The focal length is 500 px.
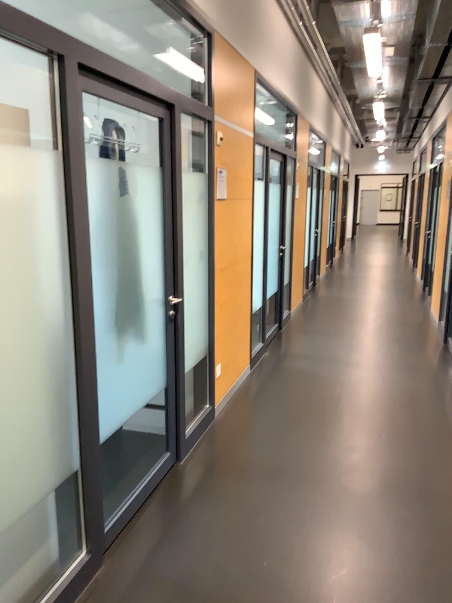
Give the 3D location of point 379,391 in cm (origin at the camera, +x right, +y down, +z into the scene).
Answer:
(125, 78, 407)

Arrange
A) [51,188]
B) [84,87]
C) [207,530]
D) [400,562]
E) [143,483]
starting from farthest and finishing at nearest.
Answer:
[143,483], [207,530], [400,562], [84,87], [51,188]

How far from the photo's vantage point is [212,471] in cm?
296

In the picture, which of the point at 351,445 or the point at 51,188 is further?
the point at 351,445

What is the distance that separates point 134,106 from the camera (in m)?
2.27

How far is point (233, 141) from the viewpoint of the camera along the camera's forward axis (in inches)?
147

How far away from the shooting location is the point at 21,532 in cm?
180

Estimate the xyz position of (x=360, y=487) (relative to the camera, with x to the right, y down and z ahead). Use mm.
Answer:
(751, 1070, 2779)

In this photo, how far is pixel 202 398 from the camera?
3607 mm

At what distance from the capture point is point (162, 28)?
3.54m

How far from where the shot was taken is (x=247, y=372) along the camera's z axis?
4418 millimetres

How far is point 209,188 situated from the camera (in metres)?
3.38

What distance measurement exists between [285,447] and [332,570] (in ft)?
3.58

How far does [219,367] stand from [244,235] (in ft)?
3.53

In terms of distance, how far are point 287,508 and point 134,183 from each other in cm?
184

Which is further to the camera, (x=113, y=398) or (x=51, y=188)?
(x=113, y=398)

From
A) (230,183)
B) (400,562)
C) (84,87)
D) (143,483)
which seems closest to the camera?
(84,87)

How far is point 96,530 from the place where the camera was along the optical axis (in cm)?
217

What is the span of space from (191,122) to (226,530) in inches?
94.1

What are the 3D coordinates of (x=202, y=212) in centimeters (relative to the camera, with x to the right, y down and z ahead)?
(-15, -55, 334)

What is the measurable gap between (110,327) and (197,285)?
112 cm

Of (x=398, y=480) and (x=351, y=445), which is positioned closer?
(x=398, y=480)

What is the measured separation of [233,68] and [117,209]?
188cm
